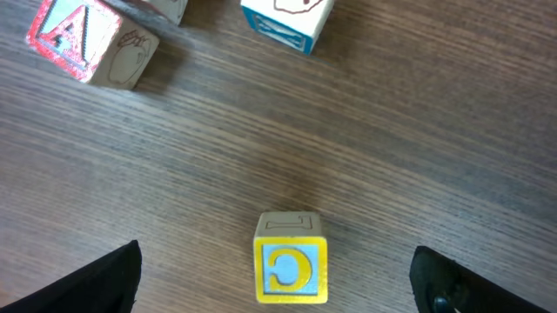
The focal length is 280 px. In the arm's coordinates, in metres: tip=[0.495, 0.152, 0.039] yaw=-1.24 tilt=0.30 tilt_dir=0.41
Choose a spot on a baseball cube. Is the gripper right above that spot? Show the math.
Baseball cube: at (289, 240)
Going straight down, the gripper lands at: (276, 237)
Gap right in the picture ~ 0.005 m
Gap up in the picture ~ -0.001 m
Picture right, in the arm's axes = (cos(yaw), sin(yaw)) = (cos(-1.24), sin(-1.24)) = (0.325, -0.946)
Picture up, in the arm's axes = (-sin(yaw), cos(yaw)) = (0.946, 0.325)
Move = gap right * picture right + gap up * picture up = 0.005 * (0.325, -0.946) + (-0.001) * (0.946, 0.325) = (0.001, -0.005) m
Goal = tip + move = (0.495, 0.152) + (0.001, -0.005) = (0.496, 0.147) m
Length of the move = sqrt(0.001**2 + (-0.005)**2) = 0.005 m
Lined up (within 0.02 m)? 0.005 < 0.02, so yes
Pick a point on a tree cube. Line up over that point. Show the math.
Tree cube: at (289, 20)
Going straight down, the gripper lands at: (276, 237)
Gap right in the picture ~ 0.004 m
Gap up in the picture ~ 0.081 m
Picture right, in the arm's axes = (cos(yaw), sin(yaw)) = (cos(-1.24), sin(-1.24)) = (0.325, -0.946)
Picture up, in the arm's axes = (-sin(yaw), cos(yaw)) = (0.946, 0.325)
Move = gap right * picture right + gap up * picture up = 0.004 * (0.325, -0.946) + 0.081 * (0.946, 0.325) = (0.078, 0.023) m
Goal = tip + move = (0.495, 0.152) + (0.078, 0.023) = (0.573, 0.175) m
Length of the move = sqrt(0.078**2 + 0.023**2) = 0.081 m
Lined up to begin with (within 0.02 m)? 0.081 >= 0.02, so no
